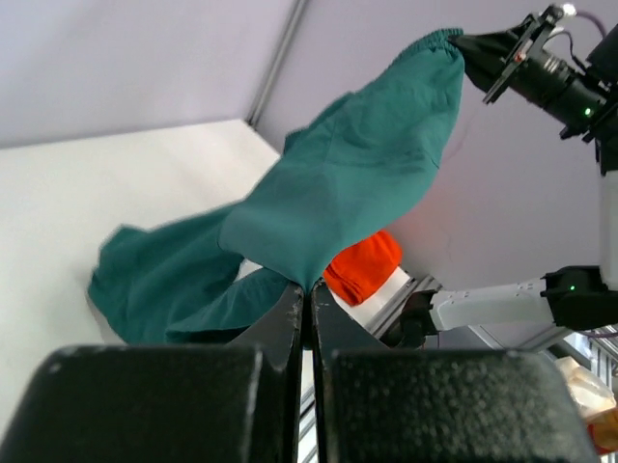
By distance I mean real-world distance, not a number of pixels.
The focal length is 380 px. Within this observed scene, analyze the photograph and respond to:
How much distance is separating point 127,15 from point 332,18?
0.51 m

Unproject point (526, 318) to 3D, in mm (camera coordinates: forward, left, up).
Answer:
(625, -358, -141)

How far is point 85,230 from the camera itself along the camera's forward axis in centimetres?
67.7

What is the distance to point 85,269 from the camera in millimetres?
626

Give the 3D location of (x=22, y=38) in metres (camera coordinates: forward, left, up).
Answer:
(0.618, 0.478, 0.325)

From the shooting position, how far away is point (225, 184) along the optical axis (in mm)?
937

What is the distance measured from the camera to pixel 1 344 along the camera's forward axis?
504 millimetres

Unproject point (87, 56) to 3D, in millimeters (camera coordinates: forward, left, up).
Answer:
(712, 429, 340)

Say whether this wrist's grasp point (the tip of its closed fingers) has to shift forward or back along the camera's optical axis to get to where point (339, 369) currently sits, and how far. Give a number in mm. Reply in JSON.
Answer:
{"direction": "back", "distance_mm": 110}

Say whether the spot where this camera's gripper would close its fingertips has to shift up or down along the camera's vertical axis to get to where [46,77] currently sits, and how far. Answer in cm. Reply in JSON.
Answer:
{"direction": "up", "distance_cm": 30.7}

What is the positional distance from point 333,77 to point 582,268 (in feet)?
2.49

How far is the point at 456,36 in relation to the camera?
48.4 cm

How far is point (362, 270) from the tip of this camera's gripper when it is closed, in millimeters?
798

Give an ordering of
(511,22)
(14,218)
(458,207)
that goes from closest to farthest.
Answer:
(14,218) < (511,22) < (458,207)

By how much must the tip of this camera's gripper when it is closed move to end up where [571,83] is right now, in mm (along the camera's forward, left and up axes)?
(311, -321, 204)

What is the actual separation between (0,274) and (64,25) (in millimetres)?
434

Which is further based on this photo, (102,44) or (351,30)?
(351,30)

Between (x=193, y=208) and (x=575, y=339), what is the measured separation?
104.7 cm

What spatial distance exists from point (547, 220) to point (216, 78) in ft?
2.93

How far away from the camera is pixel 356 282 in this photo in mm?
871

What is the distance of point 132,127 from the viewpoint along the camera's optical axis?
912 millimetres

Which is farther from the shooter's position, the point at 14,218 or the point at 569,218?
the point at 569,218

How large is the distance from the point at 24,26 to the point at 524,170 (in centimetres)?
99.9

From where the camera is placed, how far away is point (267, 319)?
0.10 m

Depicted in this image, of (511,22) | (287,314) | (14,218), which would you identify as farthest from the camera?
(511,22)

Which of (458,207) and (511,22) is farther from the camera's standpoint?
(458,207)

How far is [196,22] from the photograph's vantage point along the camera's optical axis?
0.84m
